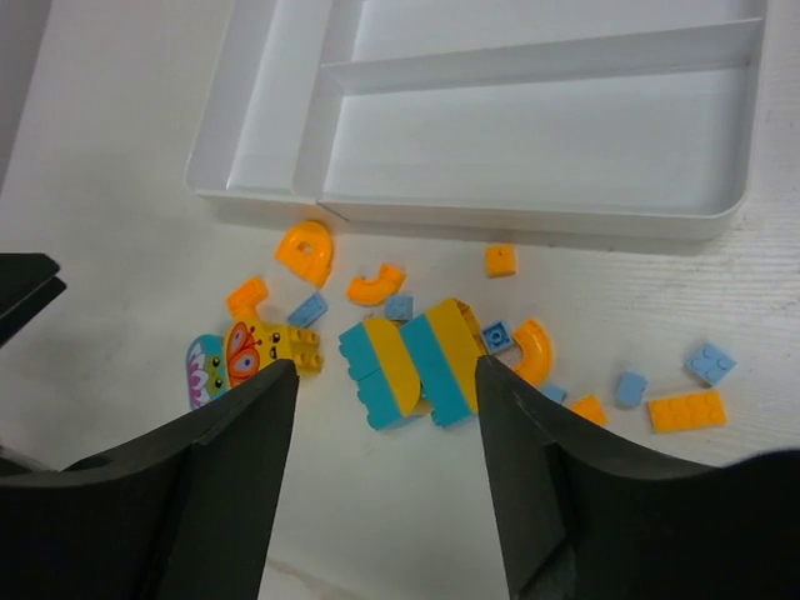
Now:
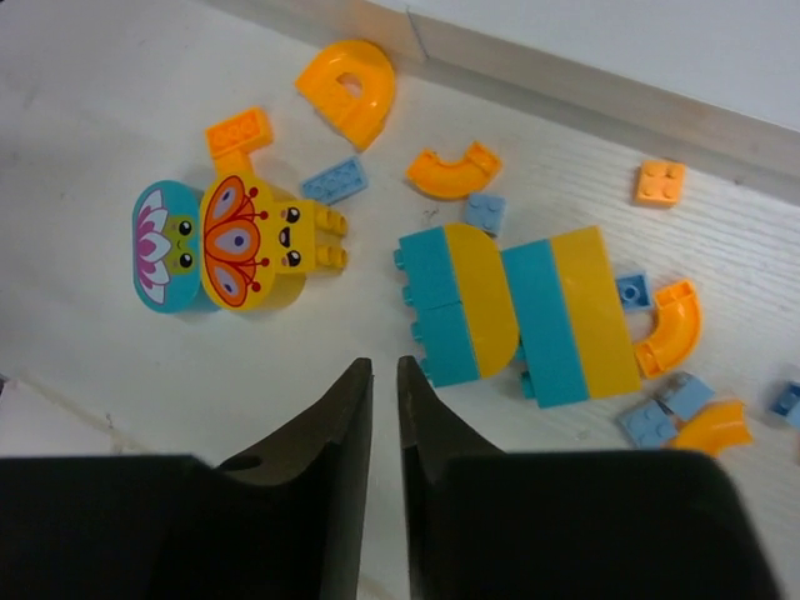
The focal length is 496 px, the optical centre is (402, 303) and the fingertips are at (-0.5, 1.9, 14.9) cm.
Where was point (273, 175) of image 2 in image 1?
[270, 316]
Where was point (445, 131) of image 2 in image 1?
[368, 262]
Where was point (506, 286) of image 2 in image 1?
[406, 350]
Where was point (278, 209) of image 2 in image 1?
[267, 336]
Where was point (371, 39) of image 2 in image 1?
[313, 218]
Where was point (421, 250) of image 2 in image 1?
[353, 341]
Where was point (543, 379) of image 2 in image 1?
[440, 407]
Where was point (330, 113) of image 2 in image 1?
[296, 268]
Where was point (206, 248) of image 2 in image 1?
[229, 371]
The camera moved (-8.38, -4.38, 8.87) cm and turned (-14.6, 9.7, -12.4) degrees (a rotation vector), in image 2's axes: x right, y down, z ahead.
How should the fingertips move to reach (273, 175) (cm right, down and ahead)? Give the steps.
Match in image 1: (270, 316)
Lens distortion: small
Corrected for the turn = (270, 316) rotated by (14.6, -9.7, 12.4) degrees = (183, 143)
Disparity in x = 183 - 273 = -90 px
Pixels from centre = 183 - 402 = -219 px
Depth = (focal length * move right - pixels from centre * move ahead) / disparity = (496 * (-8.38) - (-219) * 8.87) / (-90) = (-4156.48 - (-1942.53)) / (-90) = -2213.95 / (-90) = 24.6 cm
Right of the camera = (x - centre x) * depth / focal length = (273 - 402) * 24.6 / 496 = -6.4 cm
Down from the camera = (y - centre y) * depth / focal length = (175 - 303) * 24.6 / 496 = -6.3 cm
Offset = (right, down, depth) - fingertips = (-6.4, -6.3, 24.6) - (-0.5, 1.9, 14.9) = (-5.9, -8.2, 9.7) cm
Between the fingers? no
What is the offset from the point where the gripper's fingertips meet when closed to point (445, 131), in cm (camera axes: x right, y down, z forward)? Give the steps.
Match in image 1: (368, 262)
Lens distortion: small
Corrected for the turn = (368, 262) rotated by (14.6, -9.7, 12.4) degrees = (302, 110)
Disparity in x = 302 - 445 = -143 px
Pixels from centre = 302 - 402 = -100 px
Depth = (focal length * move right - pixels from centre * move ahead) / disparity = (496 * (-8.38) - (-100) * 8.87) / (-143) = (-4156.48 - (-887)) / (-143) = -3269.48 / (-143) = 22.9 cm
Right of the camera = (x - centre x) * depth / focal length = (445 - 402) * 22.9 / 496 = 2.0 cm
Down from the camera = (y - centre y) * depth / focal length = (131 - 303) * 22.9 / 496 = -7.9 cm
Offset = (right, down, depth) - fingertips = (2.0, -7.9, 22.9) - (-0.5, 1.9, 14.9) = (2.5, -9.8, 8.0) cm
Between the fingers? no
